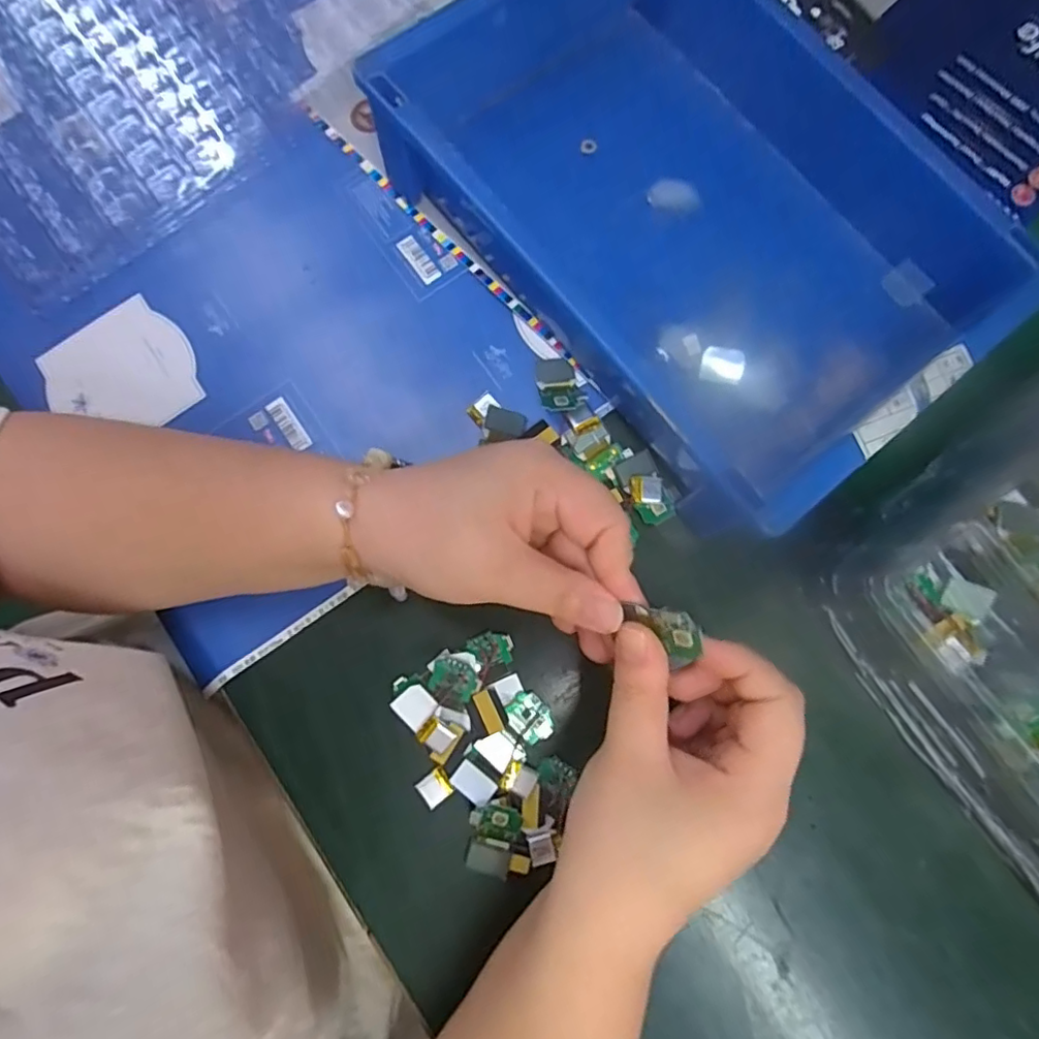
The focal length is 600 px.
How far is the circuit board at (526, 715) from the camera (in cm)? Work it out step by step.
Edges: (512, 698), (550, 738)
True size ≈ 2.8 cm
Apparent size = sqrt((550 - 512)^2 + (738 - 698)^2) = 55 px
Depth = focal length * true size / apparent size = 600 * 2.8 / 55 = 30.5 cm
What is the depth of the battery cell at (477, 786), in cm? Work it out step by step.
Edges: (456, 769), (491, 799)
True size ≈ 2.3 cm
Apparent size = sqrt((491 - 456)^2 + (799 - 769)^2) = 46 px
Depth = focal length * true size / apparent size = 600 * 2.3 / 46 = 30.0 cm
